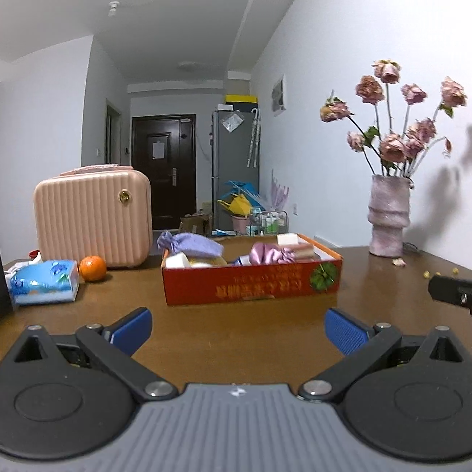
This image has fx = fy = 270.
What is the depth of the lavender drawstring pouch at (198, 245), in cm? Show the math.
True size: about 13.4 cm
Endpoints: (157, 241), (223, 248)
Size in pixels = sqrt((223 - 157)^2 + (248 - 241)^2) = 66 px
Distance = focal length * true size / size in pixels = 270 * 13.4 / 66 = 54.8 cm
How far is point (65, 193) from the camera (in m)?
0.545
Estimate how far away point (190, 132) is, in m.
4.605
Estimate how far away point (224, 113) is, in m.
2.980
